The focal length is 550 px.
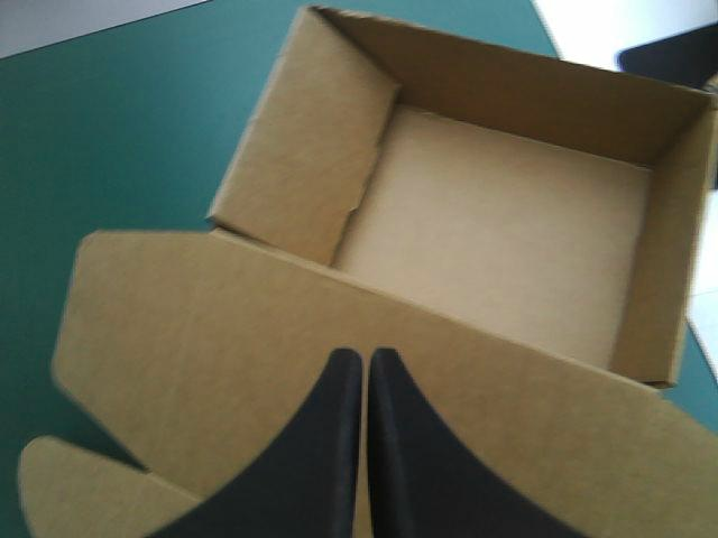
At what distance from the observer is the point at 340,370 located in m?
0.106

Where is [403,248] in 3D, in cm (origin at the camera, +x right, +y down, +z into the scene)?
(3.4, 0.4, 40.7)

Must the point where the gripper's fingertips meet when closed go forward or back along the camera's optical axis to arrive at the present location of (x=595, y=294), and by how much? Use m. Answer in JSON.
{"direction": "forward", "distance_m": 0.256}

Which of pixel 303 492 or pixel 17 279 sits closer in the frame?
pixel 303 492

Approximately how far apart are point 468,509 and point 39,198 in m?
0.537

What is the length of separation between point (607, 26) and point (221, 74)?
343mm

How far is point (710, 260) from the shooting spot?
397 millimetres

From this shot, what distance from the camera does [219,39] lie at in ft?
1.752

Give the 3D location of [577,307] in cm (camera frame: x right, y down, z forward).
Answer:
(14.9, 4.4, 37.7)

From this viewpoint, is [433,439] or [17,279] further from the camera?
[17,279]

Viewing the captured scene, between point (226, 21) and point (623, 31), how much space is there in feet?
1.180

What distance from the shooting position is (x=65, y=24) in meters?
0.565

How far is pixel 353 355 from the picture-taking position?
0.114m

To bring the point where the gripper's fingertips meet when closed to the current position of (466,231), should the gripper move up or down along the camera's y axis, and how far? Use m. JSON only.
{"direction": "up", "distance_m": 0.041}

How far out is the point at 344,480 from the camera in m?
0.073

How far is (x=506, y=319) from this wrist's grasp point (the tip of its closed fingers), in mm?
276

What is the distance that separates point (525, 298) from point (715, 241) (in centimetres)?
14.7

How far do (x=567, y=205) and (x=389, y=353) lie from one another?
0.324m

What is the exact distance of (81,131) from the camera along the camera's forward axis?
20.55 inches

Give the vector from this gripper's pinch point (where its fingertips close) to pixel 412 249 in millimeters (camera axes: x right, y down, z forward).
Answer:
(39, -27, 283)

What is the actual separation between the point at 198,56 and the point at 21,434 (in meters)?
0.357

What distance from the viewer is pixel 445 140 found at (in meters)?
0.434

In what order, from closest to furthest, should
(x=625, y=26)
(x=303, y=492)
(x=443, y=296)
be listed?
1. (x=303, y=492)
2. (x=443, y=296)
3. (x=625, y=26)

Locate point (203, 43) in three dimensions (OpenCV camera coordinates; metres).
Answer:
(-0.147, -0.192, 0.535)

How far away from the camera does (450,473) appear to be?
7.4 centimetres

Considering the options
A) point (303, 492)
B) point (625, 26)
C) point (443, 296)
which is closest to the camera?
point (303, 492)
